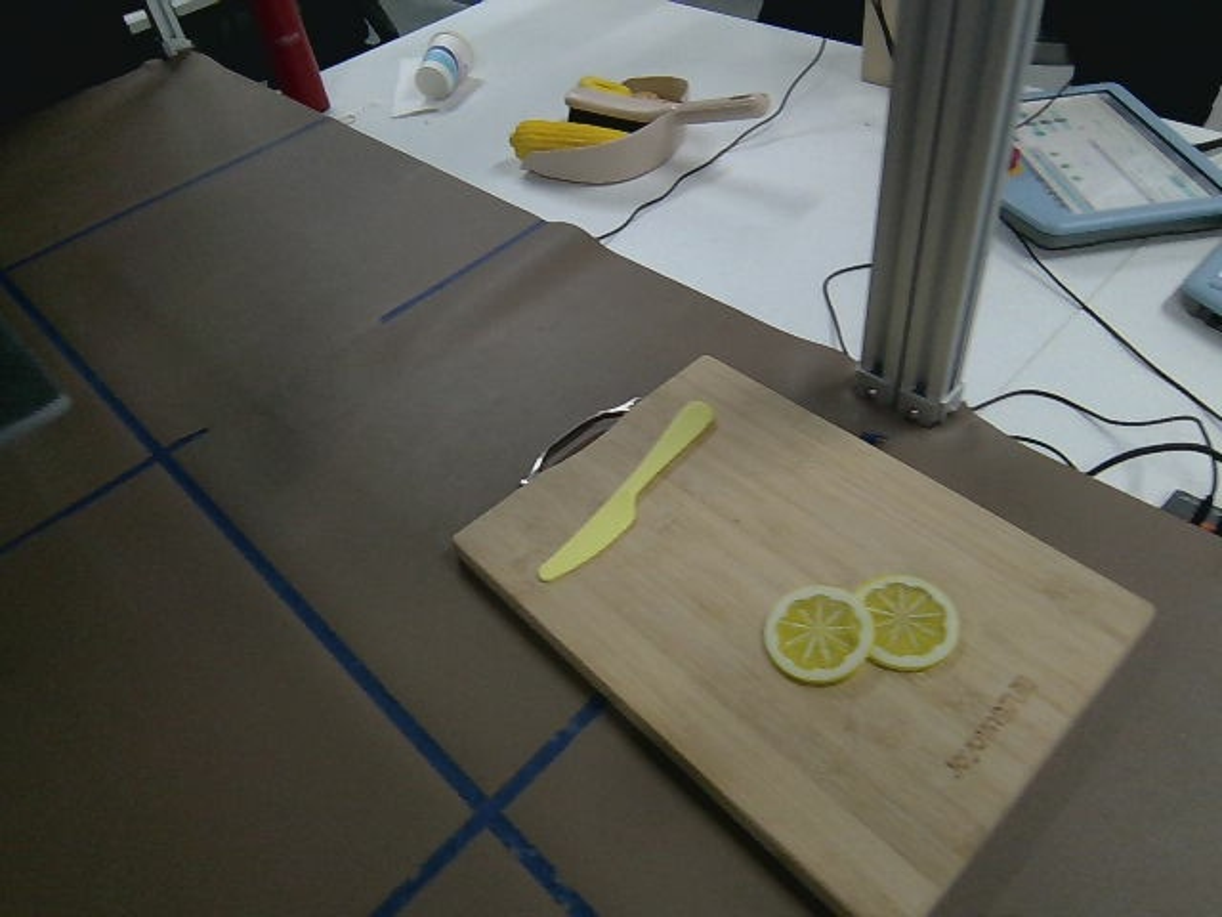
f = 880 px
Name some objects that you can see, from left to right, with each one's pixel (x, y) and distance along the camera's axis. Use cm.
red cylinder: [283, 33], 122.4 cm
white plastic bottle: [449, 58], 128.4 cm
yellow corn cob: [531, 136], 109.2 cm
yellow plastic knife: [615, 514], 55.6 cm
beige dustpan: [648, 148], 107.1 cm
yellow lemon slice: [820, 633], 47.8 cm
wooden cutting board: [877, 788], 42.2 cm
yellow lemon slice: [915, 623], 47.8 cm
teach pendant tablet: [1095, 163], 95.4 cm

